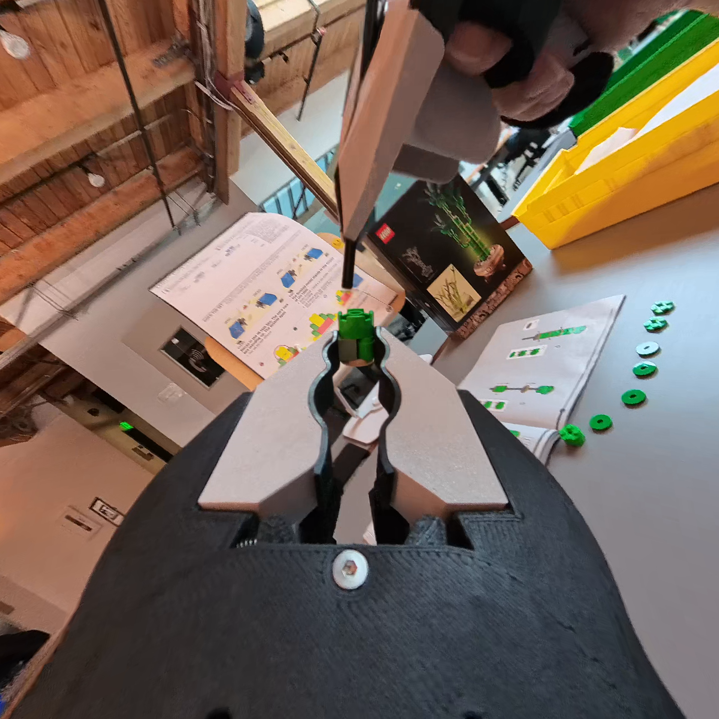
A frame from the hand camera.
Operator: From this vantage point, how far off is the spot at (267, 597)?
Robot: ~0.047 meters.
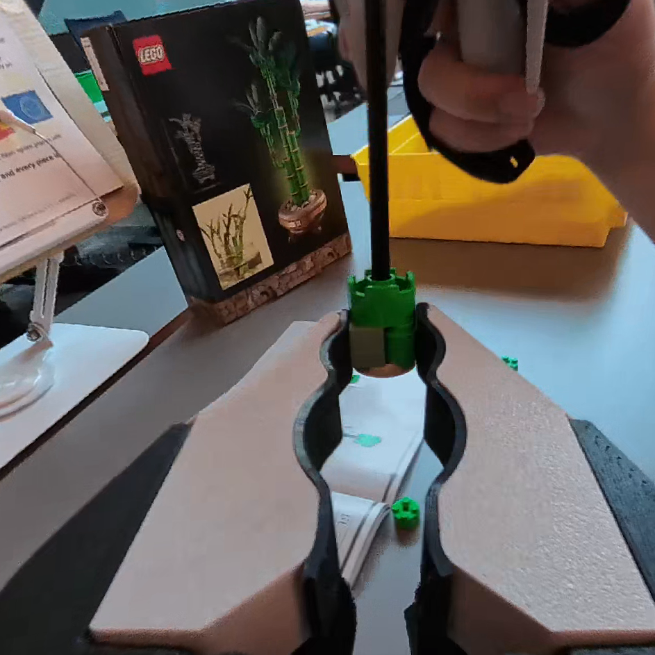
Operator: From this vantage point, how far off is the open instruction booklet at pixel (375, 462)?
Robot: ~0.364 meters.
